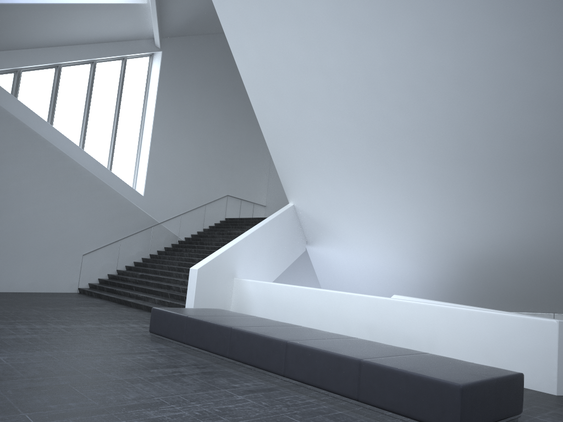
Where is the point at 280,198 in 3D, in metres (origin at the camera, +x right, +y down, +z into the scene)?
(-0.07, -0.64, 25.37)

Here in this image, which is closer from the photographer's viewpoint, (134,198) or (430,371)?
(430,371)

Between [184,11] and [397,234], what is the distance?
11.8 meters

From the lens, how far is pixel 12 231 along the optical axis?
14.4 metres

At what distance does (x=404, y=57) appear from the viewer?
9066 mm

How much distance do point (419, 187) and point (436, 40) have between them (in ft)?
13.0

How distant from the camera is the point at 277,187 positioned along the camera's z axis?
2564 centimetres

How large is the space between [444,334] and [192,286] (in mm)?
5754

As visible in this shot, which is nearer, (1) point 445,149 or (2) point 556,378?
(2) point 556,378

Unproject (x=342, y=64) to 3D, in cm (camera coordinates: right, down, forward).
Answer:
(130, -311, 1034)

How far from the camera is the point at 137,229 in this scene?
18.5 metres

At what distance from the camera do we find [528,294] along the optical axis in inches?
449

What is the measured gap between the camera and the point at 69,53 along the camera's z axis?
15906 mm

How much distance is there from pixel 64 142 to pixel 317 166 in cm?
834

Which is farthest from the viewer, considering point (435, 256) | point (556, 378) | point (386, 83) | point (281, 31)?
point (435, 256)

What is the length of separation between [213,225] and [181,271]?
6.54 metres

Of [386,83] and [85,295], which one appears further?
[85,295]

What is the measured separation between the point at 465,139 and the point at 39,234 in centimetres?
1266

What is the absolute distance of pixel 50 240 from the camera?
15.5 m

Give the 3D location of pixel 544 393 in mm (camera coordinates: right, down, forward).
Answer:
(3909, 2714, 7259)

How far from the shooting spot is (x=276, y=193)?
84.2ft

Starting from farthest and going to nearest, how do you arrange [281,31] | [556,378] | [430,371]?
1. [281,31]
2. [556,378]
3. [430,371]

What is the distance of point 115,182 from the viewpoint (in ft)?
57.8
